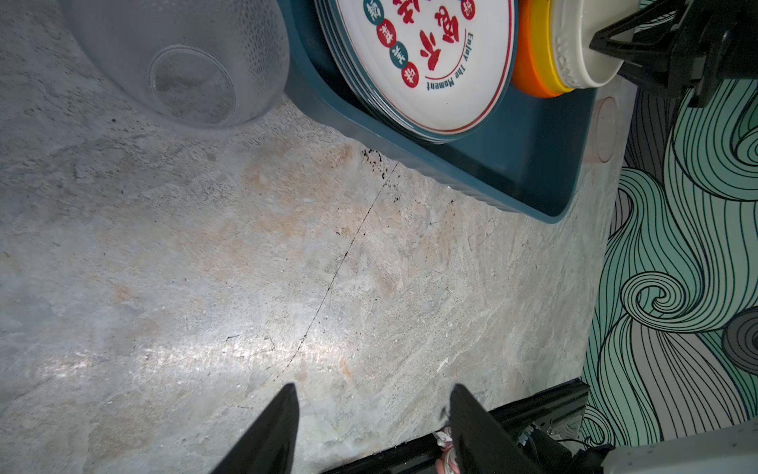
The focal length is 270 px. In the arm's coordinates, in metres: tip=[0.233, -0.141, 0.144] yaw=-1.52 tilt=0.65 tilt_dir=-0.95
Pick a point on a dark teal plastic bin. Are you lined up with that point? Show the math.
Dark teal plastic bin: at (533, 181)
Spot straight below the gripper: (274, 292)
Gap right in the image ~ 0.324 m
Gap up in the image ~ 0.093 m
Image right, in the arm's axes = (cos(yaw), sin(yaw)) = (cos(-1.52), sin(-1.52)) = (0.051, -0.999)
Image up, in the arm's axes = (-sin(yaw), cos(yaw)) = (0.999, 0.051)
Move = gap right * image right + gap up * image up = 0.324 * (0.051, -0.999) + 0.093 * (0.999, 0.051) = (0.109, -0.319) m
Target = tip + move = (0.233, -0.141) + (0.109, -0.319) = (0.342, -0.460) m
Length of the move = sqrt(0.109**2 + (-0.319)**2) = 0.337 m
Lined up (within 0.02 m)? 0.337 >= 0.02, so no
